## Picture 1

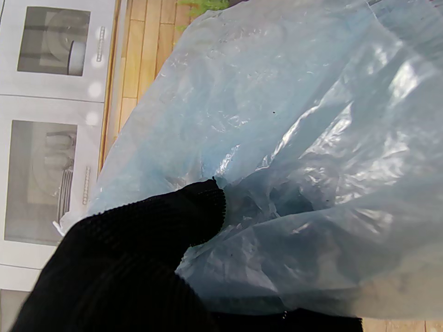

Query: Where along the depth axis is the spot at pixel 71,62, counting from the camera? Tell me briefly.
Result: Depth: 43.3 centimeters.
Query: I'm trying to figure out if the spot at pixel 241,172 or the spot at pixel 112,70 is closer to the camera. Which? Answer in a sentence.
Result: The spot at pixel 241,172 is closest.
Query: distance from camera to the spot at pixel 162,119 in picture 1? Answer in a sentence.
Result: The depth is 14.8 centimeters.
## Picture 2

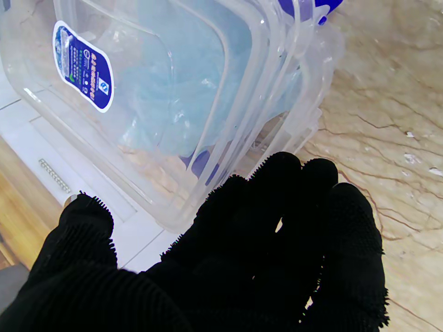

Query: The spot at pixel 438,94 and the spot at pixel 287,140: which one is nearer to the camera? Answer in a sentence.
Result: The spot at pixel 438,94 is in front.
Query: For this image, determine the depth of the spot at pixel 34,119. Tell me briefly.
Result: 40.5 centimeters, roughly.
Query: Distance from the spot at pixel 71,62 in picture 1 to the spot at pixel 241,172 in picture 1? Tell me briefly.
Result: Straight line: 45.7 centimeters.
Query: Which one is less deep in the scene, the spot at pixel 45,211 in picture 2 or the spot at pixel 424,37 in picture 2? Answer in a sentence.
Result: That's the spot at pixel 424,37 in picture 2.
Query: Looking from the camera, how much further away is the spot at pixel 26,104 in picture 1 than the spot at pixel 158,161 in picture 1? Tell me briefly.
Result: Around 28.0 centimeters, I think.
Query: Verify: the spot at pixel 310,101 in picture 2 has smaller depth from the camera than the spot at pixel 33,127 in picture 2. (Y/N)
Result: Y
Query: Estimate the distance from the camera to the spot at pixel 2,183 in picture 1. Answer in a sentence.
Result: The depth is 40.4 centimeters.
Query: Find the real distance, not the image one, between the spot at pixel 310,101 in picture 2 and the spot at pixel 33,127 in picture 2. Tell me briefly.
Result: 43.9 centimeters or so.
